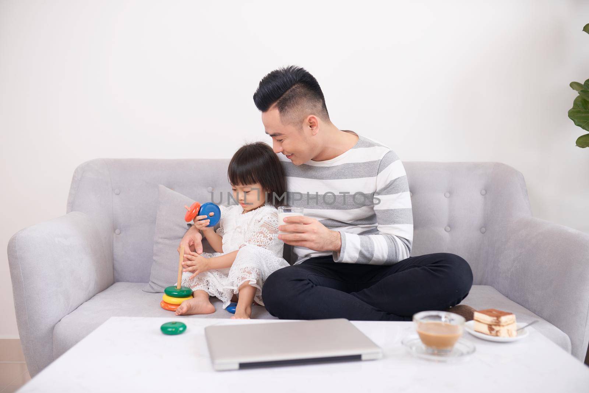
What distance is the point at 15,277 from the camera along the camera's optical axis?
1505mm

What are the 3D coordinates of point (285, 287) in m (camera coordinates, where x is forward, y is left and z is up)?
(1.48, 0.03, -0.29)

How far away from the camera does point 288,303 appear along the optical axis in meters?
1.45

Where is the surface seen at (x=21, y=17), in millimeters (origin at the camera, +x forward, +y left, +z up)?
(2270, 1311, 858)

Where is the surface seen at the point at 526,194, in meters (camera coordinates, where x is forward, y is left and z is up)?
(2.01, -0.98, 0.01)

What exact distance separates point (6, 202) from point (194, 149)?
982 mm

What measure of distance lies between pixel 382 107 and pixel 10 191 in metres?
1.89

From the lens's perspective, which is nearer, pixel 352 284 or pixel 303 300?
pixel 303 300

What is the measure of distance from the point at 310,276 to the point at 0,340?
1765mm

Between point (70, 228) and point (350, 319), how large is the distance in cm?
107

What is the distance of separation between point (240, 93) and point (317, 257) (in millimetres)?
954

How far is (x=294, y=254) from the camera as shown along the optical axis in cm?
198

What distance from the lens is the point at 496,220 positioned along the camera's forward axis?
2002 millimetres

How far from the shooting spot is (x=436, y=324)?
0.96 m

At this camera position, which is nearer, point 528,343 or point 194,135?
point 528,343

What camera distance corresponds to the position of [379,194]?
176 centimetres

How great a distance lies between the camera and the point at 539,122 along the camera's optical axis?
232 cm

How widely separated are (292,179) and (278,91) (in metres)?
0.38

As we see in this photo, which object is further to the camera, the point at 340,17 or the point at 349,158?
the point at 340,17

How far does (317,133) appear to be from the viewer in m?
1.78

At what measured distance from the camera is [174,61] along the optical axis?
2.29 metres

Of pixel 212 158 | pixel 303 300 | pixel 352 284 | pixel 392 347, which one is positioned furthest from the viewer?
pixel 212 158

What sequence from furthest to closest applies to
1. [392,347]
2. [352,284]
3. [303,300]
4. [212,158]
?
[212,158]
[352,284]
[303,300]
[392,347]
